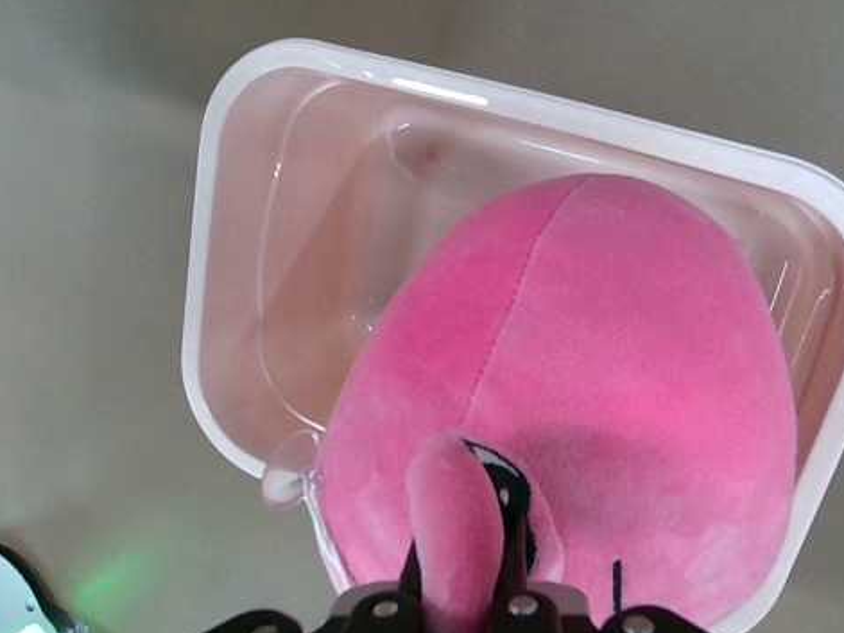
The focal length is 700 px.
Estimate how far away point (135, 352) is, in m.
0.595
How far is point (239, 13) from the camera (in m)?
0.486
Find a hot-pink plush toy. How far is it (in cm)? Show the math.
Position in the image: (581, 332)
Opposite edges: (327, 525), (777, 340)
Size in pixels = √((777 - 327)² + (525 - 340)²) = 487 px
True size ≈ 14.0 cm
Distance from the camera = focal length × true size / size in pixels = 700 × 14.0 / 487 = 20.1 cm
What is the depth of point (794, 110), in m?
0.387
